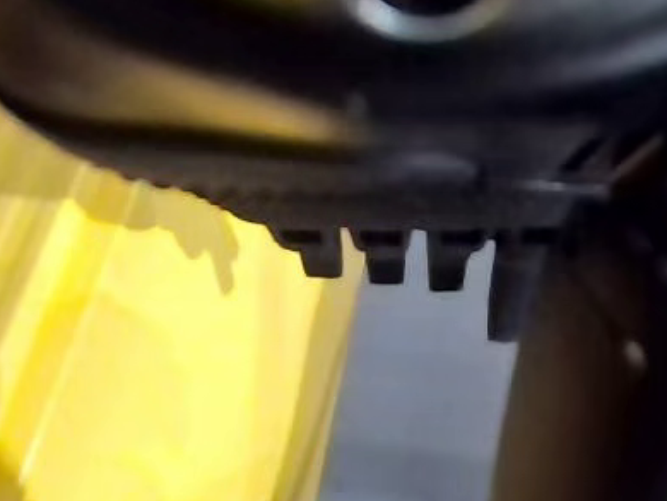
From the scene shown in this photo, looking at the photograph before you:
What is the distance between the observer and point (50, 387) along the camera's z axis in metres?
0.159

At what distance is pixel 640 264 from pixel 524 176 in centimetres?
1.6

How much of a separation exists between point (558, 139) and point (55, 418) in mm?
164

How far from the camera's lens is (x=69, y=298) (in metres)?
0.164

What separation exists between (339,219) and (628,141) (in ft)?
0.130

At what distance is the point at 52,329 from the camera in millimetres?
158

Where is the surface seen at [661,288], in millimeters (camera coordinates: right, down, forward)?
(30, 3, 42)

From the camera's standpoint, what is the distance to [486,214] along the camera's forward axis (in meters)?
0.069

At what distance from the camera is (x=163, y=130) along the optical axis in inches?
2.15

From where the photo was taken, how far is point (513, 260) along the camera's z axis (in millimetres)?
103

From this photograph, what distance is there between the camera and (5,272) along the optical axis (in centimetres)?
15.0

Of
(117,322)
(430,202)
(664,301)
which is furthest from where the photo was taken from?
(117,322)

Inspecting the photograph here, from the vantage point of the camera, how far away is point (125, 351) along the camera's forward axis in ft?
0.637

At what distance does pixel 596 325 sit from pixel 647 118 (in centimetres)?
2.1

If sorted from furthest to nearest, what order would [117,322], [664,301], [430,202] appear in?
[117,322]
[430,202]
[664,301]

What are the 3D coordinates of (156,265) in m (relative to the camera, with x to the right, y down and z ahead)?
(-0.066, 0.007, 0.211)

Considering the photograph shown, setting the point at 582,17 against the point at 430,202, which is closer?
the point at 582,17

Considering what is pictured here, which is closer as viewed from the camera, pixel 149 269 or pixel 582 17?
pixel 582 17

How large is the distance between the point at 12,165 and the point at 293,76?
140 millimetres

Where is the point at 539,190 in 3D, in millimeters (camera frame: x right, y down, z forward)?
(24, -7, 59)

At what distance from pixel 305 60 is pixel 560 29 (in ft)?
0.071

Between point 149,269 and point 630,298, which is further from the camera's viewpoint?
point 149,269

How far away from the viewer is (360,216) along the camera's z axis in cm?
7.3
